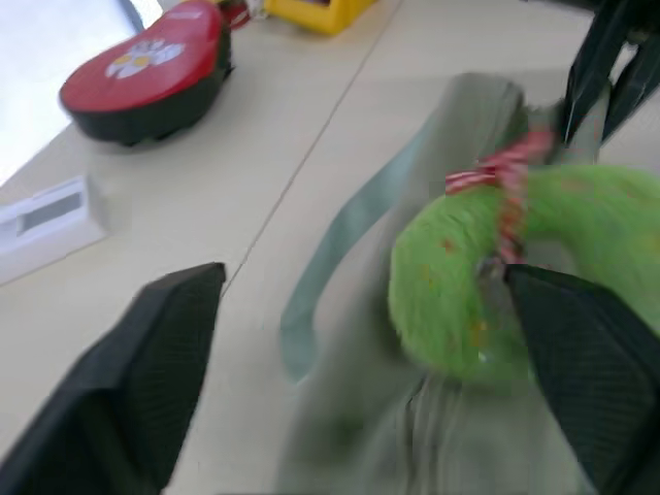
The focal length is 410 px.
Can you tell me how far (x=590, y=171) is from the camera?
0.400ft

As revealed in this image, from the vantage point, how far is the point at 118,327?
0.223ft

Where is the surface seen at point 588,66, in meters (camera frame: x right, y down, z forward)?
(0.116, -0.083, 0.182)

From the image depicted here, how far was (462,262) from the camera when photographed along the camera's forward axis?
11.6 cm

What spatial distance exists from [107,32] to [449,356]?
1048 mm

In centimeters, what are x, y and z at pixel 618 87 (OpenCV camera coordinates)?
(13.1, -7.5, 18.5)

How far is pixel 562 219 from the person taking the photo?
0.391 feet

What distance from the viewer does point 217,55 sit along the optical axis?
512 mm

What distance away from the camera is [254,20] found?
2.280ft

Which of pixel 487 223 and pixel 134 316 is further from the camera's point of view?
pixel 487 223

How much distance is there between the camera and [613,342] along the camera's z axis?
0.209 feet

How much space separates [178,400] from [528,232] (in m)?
0.105

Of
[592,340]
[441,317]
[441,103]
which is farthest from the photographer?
[441,103]

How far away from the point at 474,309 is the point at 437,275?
0.014m

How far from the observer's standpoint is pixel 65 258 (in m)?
0.425

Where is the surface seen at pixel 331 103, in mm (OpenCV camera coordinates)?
(0, -177, 493)

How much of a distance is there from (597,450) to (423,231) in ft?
0.234

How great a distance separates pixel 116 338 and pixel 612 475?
8.1cm

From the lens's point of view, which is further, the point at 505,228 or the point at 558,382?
the point at 505,228

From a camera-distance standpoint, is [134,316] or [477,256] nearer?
[134,316]

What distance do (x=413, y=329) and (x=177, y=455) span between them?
0.071 meters

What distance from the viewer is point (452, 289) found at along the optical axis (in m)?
0.115

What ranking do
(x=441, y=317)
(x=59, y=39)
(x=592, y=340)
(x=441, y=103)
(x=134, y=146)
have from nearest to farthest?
1. (x=592, y=340)
2. (x=441, y=317)
3. (x=441, y=103)
4. (x=134, y=146)
5. (x=59, y=39)
